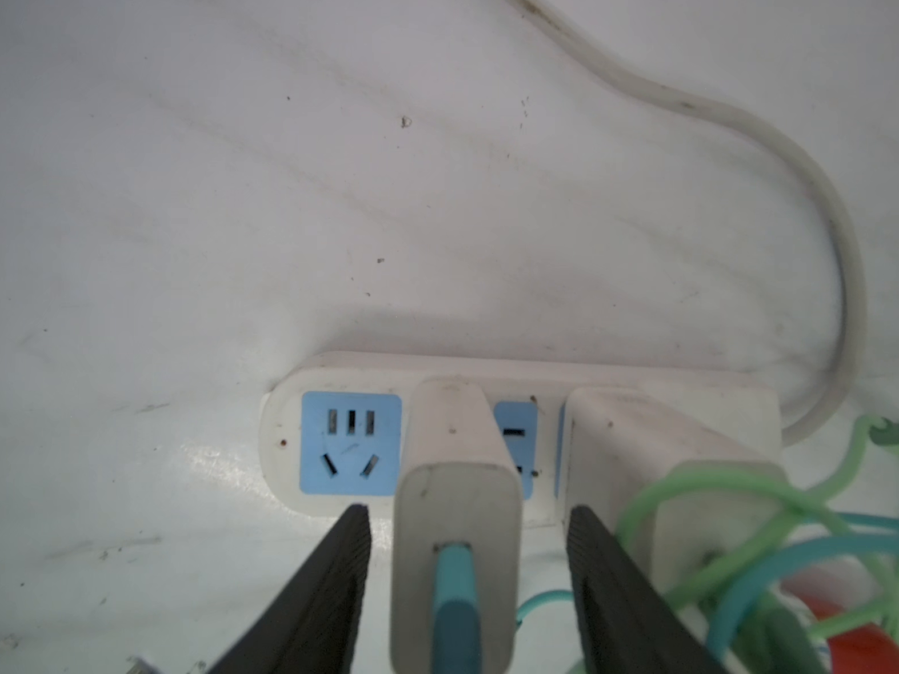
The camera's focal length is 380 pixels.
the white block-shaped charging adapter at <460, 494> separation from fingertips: 2.7 centimeters
